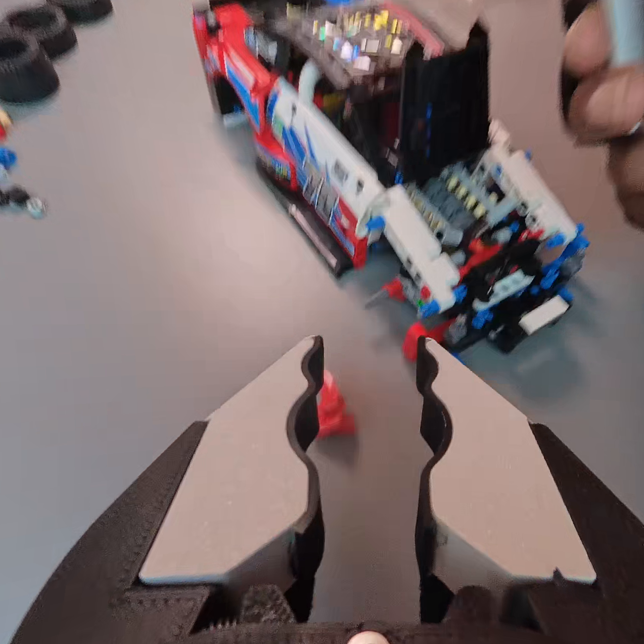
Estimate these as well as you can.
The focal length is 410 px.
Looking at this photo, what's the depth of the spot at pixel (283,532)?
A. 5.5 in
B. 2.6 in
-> B
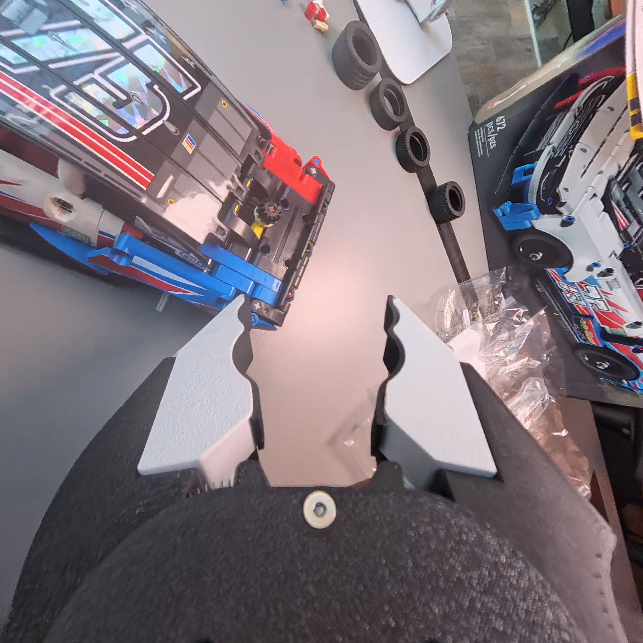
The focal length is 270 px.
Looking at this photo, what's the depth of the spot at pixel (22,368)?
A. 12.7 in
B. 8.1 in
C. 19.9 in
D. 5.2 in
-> D
